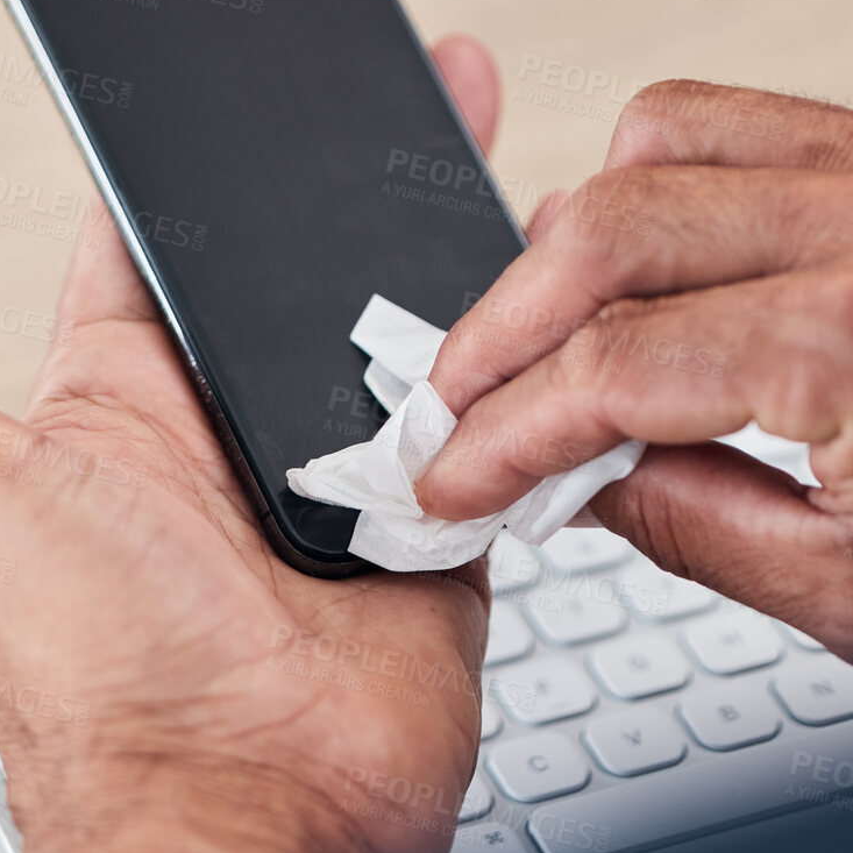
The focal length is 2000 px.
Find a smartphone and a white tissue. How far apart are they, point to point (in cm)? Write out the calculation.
Smartphone: at (261, 149), depth ≈ 41.8 cm
White tissue: at (414, 449), depth ≈ 36.7 cm
Difference in the image plane ≈ 7.1 cm
Depth difference = 41.8 - 36.7 = 5.1 cm
Straight-line distance = sqrt(difference in the image plane^2 + depth difference^2) = sqrt(7.1^2 + 5.1^2) = 8.7 cm
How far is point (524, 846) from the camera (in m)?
0.37
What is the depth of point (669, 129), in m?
0.37
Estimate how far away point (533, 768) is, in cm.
38.0
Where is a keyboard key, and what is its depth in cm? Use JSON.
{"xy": [767, 782], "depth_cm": 38.7}
